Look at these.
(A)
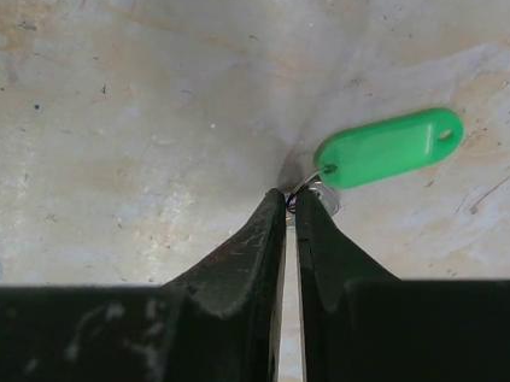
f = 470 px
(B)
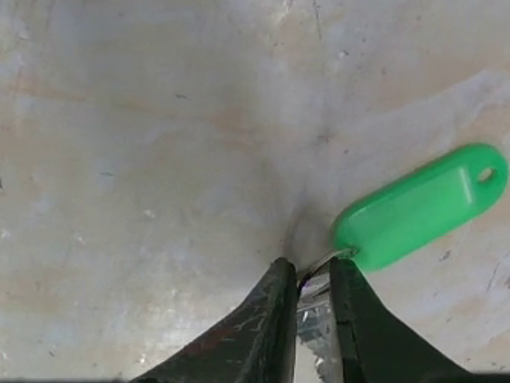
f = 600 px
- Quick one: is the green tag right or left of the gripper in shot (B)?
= right
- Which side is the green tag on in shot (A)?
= right
